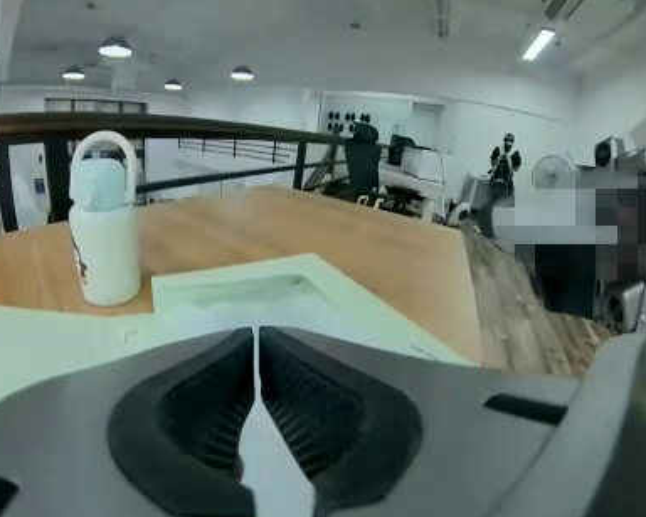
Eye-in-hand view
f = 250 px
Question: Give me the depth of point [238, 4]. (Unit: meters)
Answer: About 2.737 m.

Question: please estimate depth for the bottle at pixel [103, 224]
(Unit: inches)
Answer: About 8.4 in.

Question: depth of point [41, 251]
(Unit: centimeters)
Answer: About 28.2 cm.

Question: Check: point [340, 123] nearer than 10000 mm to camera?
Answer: Yes.

